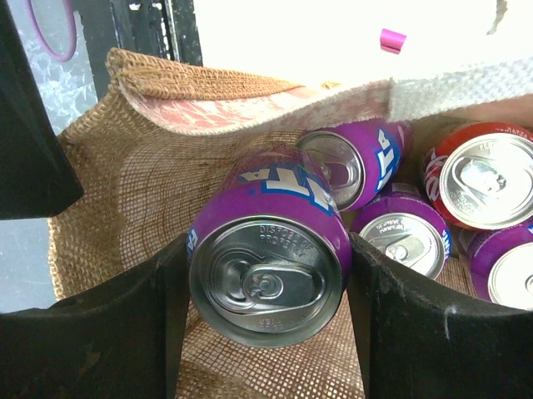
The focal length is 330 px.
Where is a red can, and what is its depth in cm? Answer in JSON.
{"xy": [478, 176], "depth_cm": 18.0}
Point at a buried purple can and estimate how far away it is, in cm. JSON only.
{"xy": [398, 222], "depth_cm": 19.7}
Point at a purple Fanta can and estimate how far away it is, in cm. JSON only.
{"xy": [269, 248], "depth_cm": 10.9}
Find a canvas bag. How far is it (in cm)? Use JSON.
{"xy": [176, 112], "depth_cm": 9.8}
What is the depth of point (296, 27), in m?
0.31
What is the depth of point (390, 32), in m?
0.28
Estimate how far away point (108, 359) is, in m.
0.07
